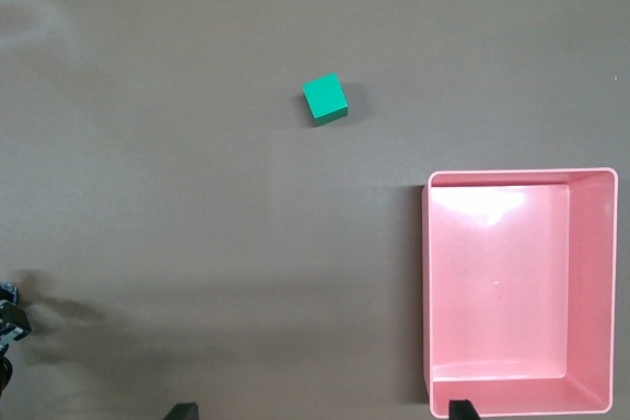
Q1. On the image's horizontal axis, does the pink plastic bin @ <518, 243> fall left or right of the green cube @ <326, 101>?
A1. right

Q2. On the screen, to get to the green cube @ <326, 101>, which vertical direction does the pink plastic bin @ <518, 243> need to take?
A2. up

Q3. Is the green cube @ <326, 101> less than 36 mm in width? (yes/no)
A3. no

